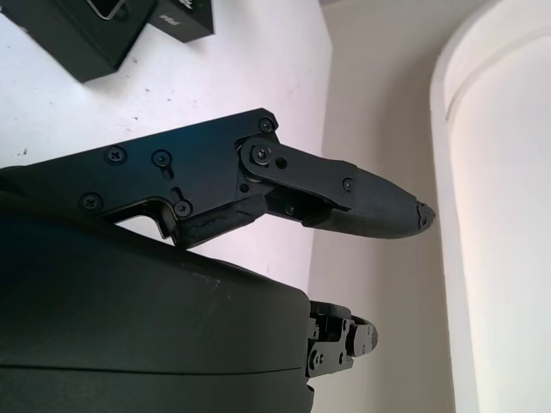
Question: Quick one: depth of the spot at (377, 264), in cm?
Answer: 54.4 centimetres

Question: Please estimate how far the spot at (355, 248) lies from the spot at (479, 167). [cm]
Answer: 24.9 centimetres

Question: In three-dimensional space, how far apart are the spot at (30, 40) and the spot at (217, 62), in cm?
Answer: 20.9 centimetres

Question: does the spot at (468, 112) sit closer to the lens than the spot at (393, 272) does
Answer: Nope

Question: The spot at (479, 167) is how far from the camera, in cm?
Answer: 56.3 centimetres

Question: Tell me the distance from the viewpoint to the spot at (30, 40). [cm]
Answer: 21.3 centimetres

